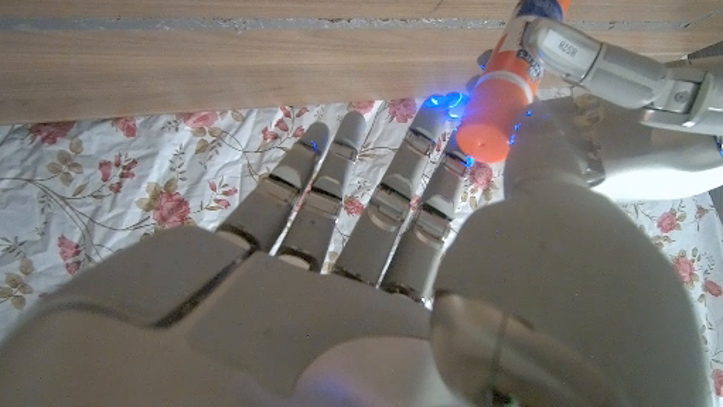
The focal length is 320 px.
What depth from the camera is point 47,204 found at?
50.9 cm

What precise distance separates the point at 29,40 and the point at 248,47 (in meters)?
0.183

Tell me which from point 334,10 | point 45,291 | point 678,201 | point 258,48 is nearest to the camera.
point 334,10

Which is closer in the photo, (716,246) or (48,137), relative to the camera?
(48,137)

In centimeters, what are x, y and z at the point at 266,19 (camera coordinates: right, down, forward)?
(-9.2, -16.9, 31.9)

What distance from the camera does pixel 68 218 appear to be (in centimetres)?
51.3

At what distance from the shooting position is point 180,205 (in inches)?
21.34

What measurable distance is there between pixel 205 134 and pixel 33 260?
0.293 meters

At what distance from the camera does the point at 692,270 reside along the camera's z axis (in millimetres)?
754

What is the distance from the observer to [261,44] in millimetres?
365

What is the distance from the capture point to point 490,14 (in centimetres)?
36.7

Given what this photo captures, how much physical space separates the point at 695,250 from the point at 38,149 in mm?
1376

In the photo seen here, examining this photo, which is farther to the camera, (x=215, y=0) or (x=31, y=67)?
(x=31, y=67)

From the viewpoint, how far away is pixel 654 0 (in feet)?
1.275

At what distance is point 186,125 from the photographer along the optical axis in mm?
544

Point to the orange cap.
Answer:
(488,115)

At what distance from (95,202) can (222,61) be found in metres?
0.318

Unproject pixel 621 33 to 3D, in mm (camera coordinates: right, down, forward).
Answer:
(418, -253, 477)
